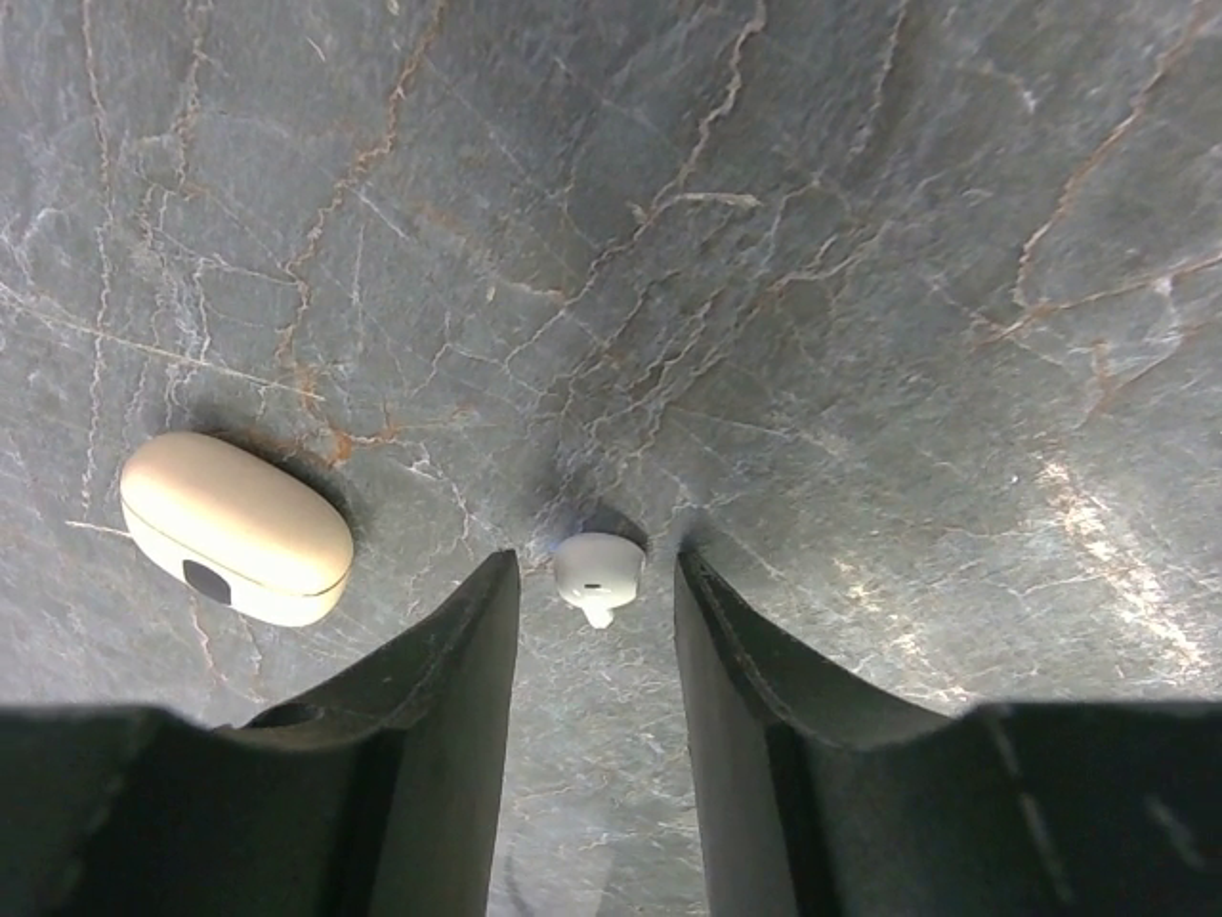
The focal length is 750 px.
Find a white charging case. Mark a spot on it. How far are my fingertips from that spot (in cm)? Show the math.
Where the fingertips would meet: pixel (597, 564), depth ~ 14.9 cm
White charging case: pixel (214, 514), depth ~ 15.6 cm
Forward = object depth - fingertip depth = 15.6 - 14.9 = 0.7 cm
Right of the fingertips ~ -8.1 cm
Down from the fingertips ~ -0.9 cm
Straight-line distance = sqrt(forward**2 + right**2 + down**2) = sqrt(0.7**2 + (-8.1)**2 + (-0.9)**2) = 8.2 cm
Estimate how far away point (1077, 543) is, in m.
0.12
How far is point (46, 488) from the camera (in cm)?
22.1
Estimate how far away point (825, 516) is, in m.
0.13
